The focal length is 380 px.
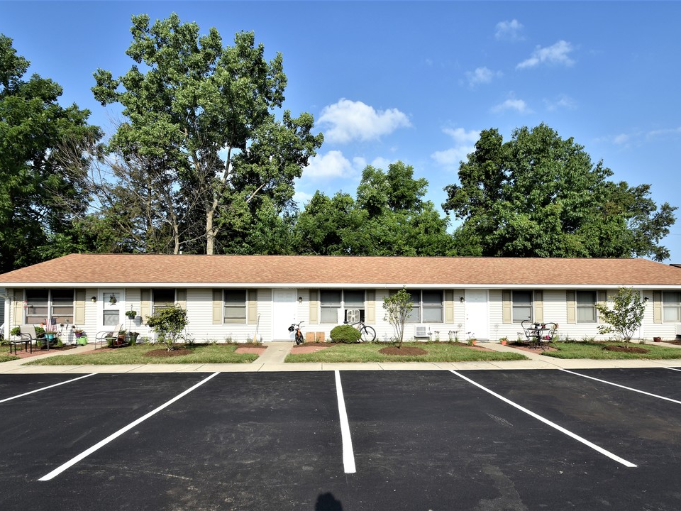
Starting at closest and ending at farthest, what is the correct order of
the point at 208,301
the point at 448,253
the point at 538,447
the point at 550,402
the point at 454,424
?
the point at 538,447 < the point at 454,424 < the point at 550,402 < the point at 208,301 < the point at 448,253

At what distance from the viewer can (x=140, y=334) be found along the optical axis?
1689 centimetres

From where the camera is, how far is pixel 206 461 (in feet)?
17.1

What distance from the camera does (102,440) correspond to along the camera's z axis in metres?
6.01

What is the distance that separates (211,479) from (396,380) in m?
6.13

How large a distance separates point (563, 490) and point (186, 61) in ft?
120

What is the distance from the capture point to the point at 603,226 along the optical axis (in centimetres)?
2967

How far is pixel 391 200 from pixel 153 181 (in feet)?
66.3

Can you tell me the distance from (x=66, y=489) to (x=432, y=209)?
103 feet

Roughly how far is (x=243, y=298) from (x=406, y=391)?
10410 mm

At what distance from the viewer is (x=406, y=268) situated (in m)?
19.6

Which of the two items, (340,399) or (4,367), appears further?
(4,367)

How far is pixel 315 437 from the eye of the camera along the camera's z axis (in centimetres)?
604

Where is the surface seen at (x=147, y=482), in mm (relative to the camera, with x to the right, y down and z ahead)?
(-2318, 2725, 4661)

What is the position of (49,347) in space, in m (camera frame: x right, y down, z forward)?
(-11.79, 3.73, 15.87)

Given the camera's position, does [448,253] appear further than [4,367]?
Yes

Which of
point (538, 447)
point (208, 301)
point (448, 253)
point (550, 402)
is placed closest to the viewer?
point (538, 447)

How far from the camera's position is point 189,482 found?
4656 millimetres

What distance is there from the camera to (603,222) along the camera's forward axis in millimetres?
30535

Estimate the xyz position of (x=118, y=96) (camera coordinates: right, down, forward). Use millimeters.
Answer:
(-18230, -13070, 32042)

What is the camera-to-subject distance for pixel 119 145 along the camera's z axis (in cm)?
2877

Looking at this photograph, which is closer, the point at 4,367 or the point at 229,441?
the point at 229,441

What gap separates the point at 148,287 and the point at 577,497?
16804mm
